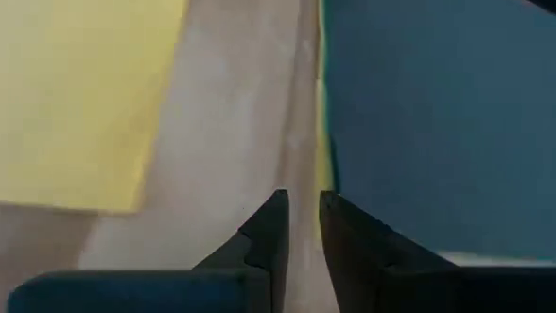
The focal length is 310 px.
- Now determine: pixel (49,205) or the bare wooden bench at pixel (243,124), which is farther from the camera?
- The bare wooden bench at pixel (243,124).
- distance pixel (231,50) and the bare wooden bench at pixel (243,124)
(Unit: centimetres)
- Roughly 3.8 cm.
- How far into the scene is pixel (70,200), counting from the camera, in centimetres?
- Roughly 10.4 cm.
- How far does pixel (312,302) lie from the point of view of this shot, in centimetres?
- Roughly 12.3 cm.
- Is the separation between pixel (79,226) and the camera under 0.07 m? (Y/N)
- N.
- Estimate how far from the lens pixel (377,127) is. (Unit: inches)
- Roughly 6.4 in.
